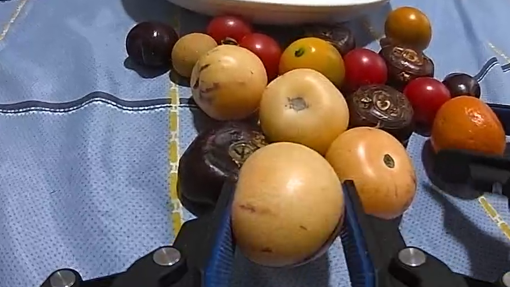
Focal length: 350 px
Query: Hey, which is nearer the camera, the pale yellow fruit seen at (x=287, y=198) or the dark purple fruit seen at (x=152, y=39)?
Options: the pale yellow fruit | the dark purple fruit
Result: the pale yellow fruit
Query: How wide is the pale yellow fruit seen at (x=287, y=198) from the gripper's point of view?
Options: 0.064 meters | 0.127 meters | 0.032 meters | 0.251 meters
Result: 0.032 meters
